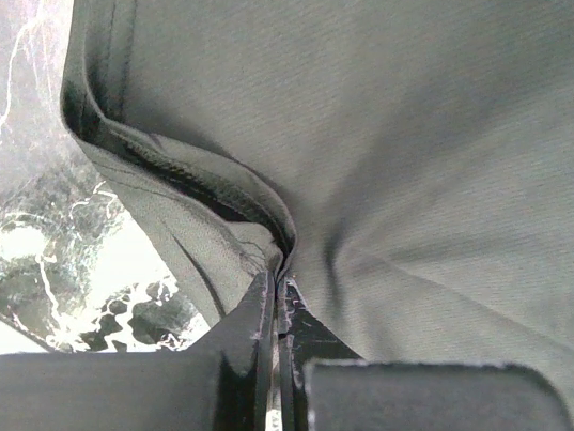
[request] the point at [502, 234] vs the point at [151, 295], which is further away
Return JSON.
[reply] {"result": "point at [151, 295]"}
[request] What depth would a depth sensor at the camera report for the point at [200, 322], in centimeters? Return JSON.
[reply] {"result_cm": 20.2}
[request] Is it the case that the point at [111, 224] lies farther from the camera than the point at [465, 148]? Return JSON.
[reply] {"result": true}
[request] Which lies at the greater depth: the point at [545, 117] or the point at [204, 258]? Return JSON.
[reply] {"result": "point at [204, 258]"}
